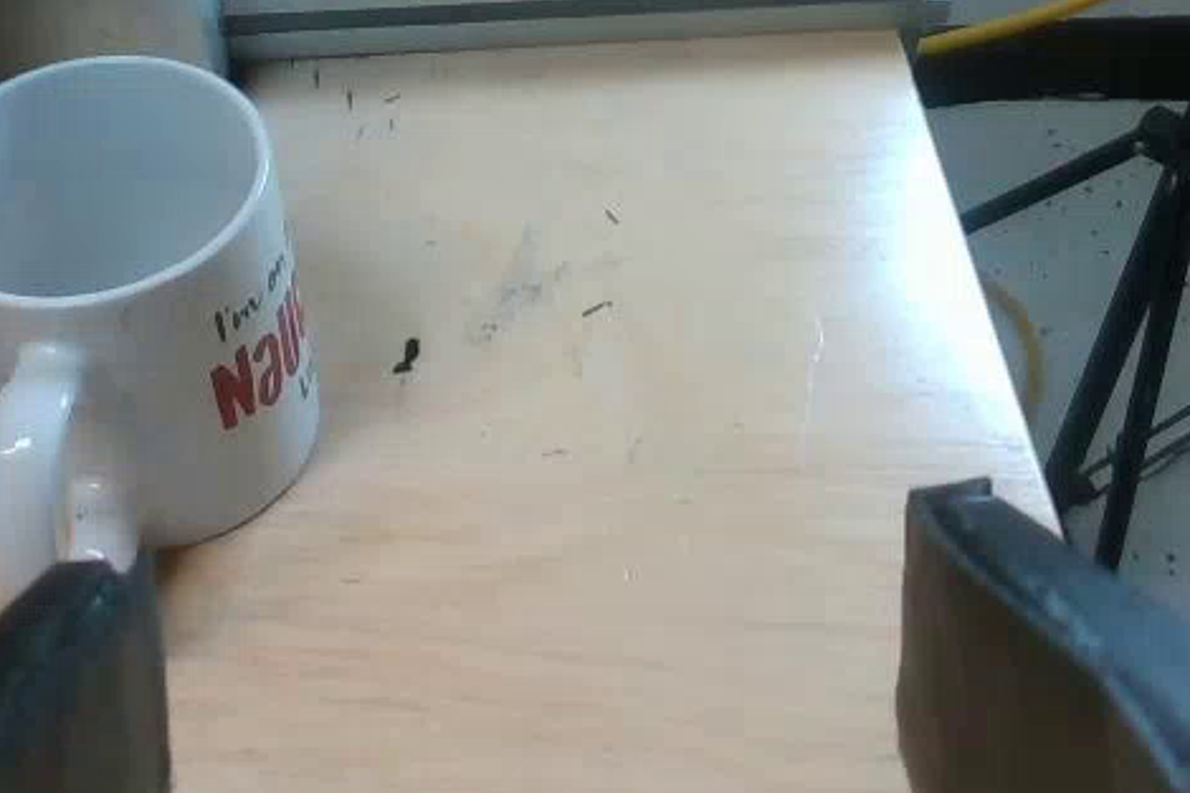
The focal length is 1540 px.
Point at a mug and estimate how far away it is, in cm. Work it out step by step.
Position in the image: (97, 236)
Edges: (55, 64), (176, 543)
Size in pixels = sqrt((176 - 55)^2 + (543 - 64)^2) = 494 px
Actual size ≈ 12.1 cm
Distance = focal length * actual size / size in pixels = 1540 * 12.1 / 494 = 37.7 cm
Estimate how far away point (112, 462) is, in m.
0.35
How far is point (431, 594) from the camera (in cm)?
38.1
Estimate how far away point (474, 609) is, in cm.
37.7
